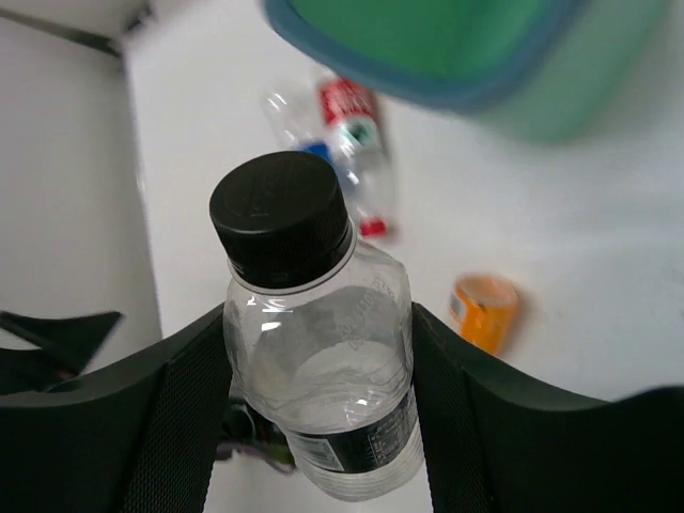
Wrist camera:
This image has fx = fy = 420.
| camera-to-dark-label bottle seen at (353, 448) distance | 12.2 cm |
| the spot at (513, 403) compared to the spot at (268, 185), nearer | the spot at (513, 403) |
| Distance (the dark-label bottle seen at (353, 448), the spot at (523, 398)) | 7.0 cm |
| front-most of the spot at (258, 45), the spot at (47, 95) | the spot at (258, 45) |
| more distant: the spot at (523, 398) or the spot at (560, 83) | the spot at (560, 83) |
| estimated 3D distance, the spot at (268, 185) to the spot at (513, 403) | 7.2 cm |
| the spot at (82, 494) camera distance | 6.6 cm |
